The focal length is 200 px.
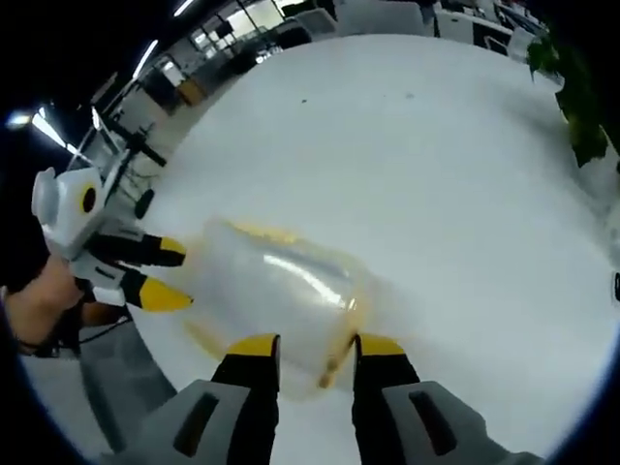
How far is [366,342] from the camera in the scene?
0.10 meters

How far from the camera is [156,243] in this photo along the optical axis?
17.6 centimetres

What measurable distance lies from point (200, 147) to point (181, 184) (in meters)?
0.13

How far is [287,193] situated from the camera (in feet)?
0.88

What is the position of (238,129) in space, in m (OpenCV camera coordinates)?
(-0.174, -0.255, 0.408)

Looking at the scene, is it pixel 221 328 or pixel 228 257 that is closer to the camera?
pixel 221 328

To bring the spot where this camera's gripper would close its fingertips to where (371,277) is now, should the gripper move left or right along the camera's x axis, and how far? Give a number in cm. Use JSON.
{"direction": "right", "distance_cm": 4.5}

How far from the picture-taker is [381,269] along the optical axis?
191 millimetres

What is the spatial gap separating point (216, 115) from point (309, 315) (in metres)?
0.66

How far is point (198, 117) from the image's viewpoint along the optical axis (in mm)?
2851

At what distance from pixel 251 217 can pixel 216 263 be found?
83mm

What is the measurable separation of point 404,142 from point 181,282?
40.0 cm

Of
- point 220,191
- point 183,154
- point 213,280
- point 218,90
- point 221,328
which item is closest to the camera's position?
point 221,328

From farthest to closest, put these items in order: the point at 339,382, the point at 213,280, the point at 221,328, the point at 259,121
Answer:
the point at 259,121 > the point at 213,280 > the point at 221,328 > the point at 339,382

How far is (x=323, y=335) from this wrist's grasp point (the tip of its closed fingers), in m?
0.07

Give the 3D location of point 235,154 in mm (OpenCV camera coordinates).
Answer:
(-153, -166, 361)

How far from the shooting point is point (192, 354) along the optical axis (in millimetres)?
229

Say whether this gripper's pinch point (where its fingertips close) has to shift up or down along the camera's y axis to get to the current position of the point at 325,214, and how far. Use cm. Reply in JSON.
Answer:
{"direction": "up", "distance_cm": 8.3}

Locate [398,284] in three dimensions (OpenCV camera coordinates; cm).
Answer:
(8.1, 4.4, 17.9)

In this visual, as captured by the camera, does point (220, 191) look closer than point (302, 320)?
No

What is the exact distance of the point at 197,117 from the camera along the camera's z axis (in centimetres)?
288.7

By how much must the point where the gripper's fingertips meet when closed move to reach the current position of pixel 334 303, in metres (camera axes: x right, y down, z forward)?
(0.010, 0.009, 0.067)

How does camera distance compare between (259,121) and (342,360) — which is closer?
(342,360)

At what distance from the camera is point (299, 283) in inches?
8.44

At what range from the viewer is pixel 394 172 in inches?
8.80

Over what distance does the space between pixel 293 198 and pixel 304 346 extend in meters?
0.18

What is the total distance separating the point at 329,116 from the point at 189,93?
511.9cm
